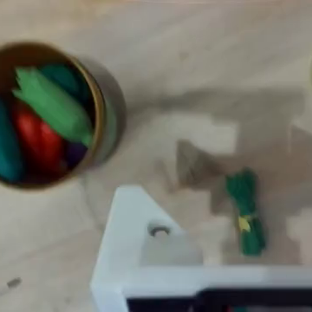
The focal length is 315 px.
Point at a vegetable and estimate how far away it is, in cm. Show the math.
Pixel: (248, 212)
Edge pixels: (239, 172), (252, 256)
Apparent size = sqrt((252 - 239)**2 + (256 - 172)**2) = 85 px
True size ~ 10.1 cm
Distance = focal length * true size / apparent size = 315 * 10.1 / 85 = 37.4 cm
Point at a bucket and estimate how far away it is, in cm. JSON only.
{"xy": [36, 111], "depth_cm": 31.9}
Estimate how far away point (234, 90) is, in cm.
39.9
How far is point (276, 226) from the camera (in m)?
0.391
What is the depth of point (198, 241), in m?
0.395
